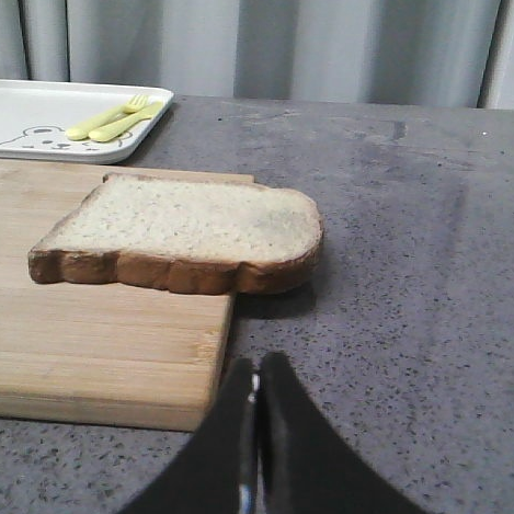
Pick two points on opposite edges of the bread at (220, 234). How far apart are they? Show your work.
Physical size ≈ 13.9 cm
Edges: (55, 223), (321, 242)
Apparent size = √((321 - 55)² + (242 - 223)²) = 267 px
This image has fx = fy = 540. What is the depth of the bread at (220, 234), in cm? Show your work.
Distance from the camera = focal length · physical size / apparent size = 540 · 13.9 / 267 = 28.1 cm
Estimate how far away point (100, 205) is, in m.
0.308
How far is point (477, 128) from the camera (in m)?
0.621
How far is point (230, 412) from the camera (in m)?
0.088
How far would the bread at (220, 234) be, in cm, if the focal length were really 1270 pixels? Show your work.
Distance from the camera = focal length · physical size / apparent size = 1270 · 13.9 / 267 = 66.1 cm
